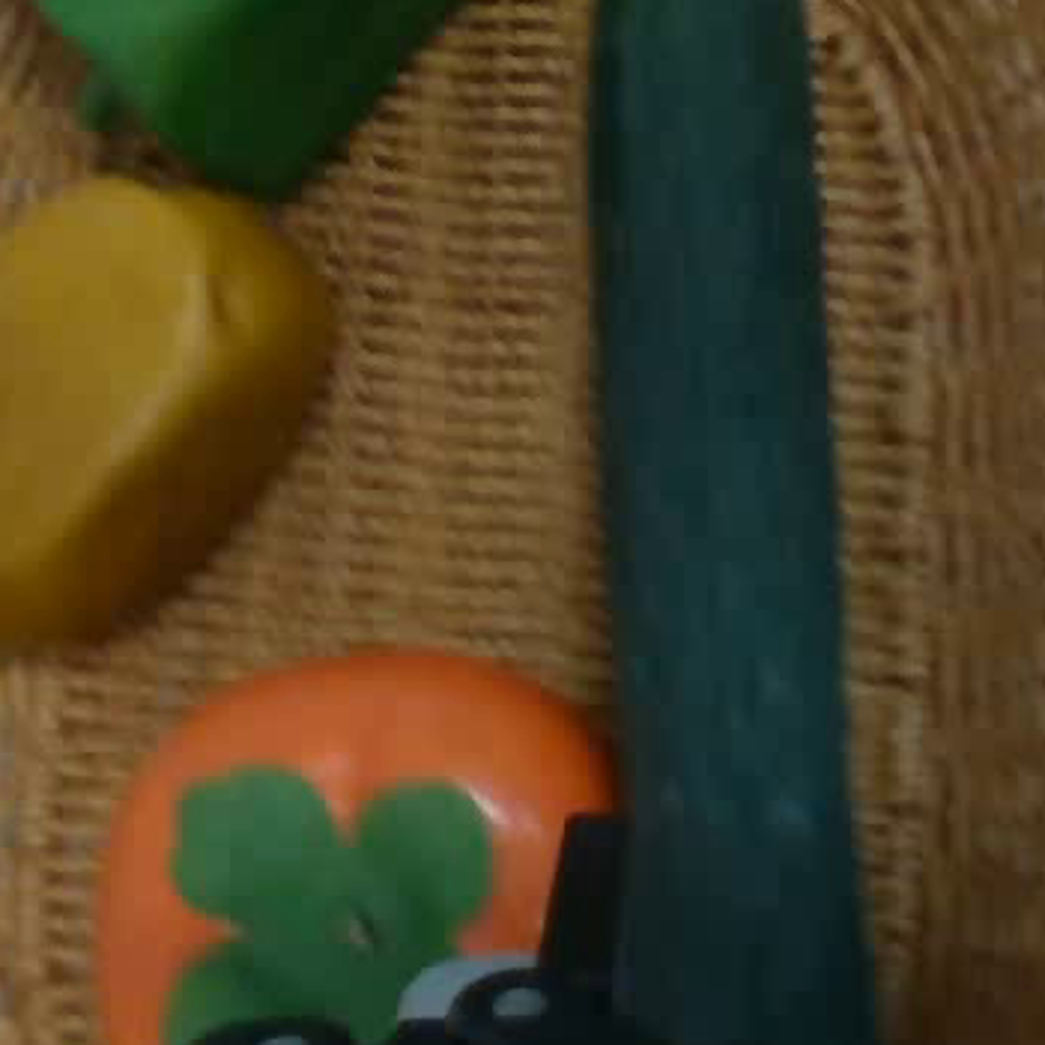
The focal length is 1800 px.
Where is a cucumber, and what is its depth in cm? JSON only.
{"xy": [703, 195], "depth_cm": 28.4}
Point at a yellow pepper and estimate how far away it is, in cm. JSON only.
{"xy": [111, 386], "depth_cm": 28.9}
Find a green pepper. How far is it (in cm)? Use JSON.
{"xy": [249, 52], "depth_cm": 29.6}
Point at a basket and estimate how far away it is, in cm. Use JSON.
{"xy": [1007, 82], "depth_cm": 30.3}
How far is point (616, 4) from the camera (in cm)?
30.2
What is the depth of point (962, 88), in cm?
30.9
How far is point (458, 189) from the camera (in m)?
0.336
